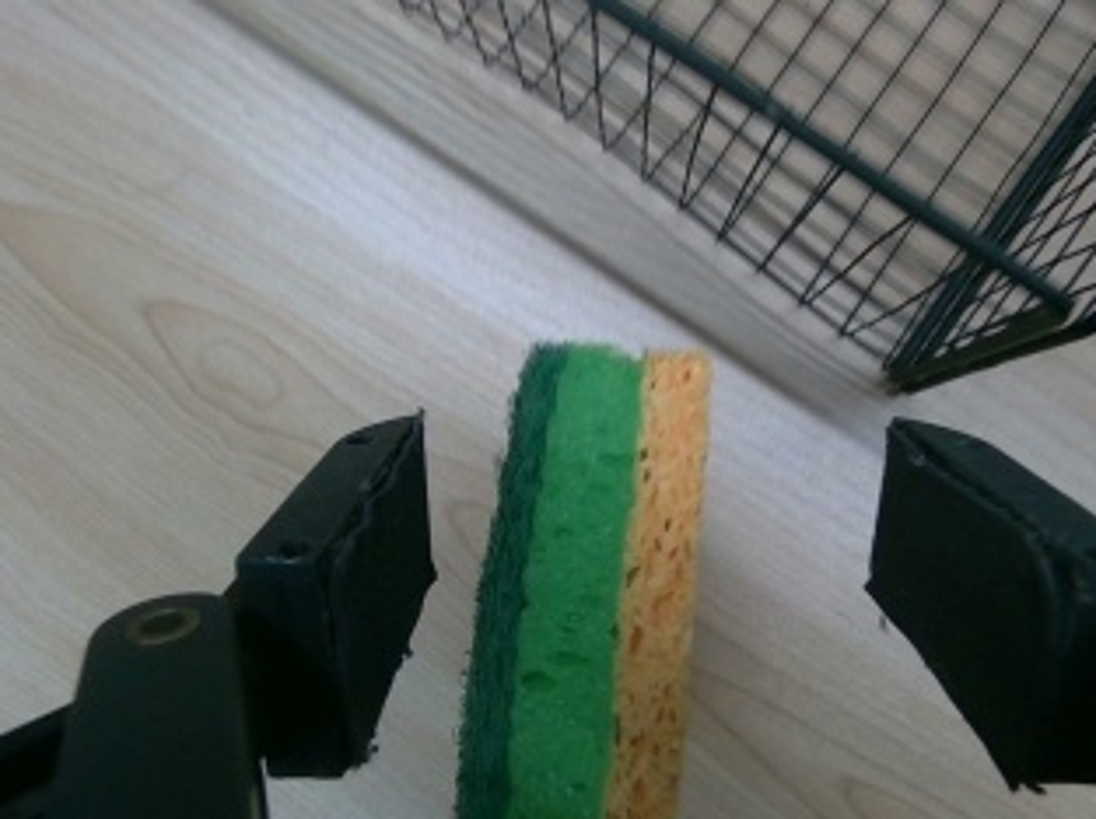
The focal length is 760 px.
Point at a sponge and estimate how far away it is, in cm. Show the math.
Location: (586, 603)
Edges: (482, 589), (692, 605)
Span in the image = √((692 - 482)² + (605 - 589)²) = 211 px
Real span ≈ 2.6 cm
Depth = focal length × real span / span in the image = 760 × 2.6 / 211 = 9.4 cm
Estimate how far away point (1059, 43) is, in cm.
20.0
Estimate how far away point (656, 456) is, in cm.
9.6
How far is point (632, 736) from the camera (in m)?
0.090
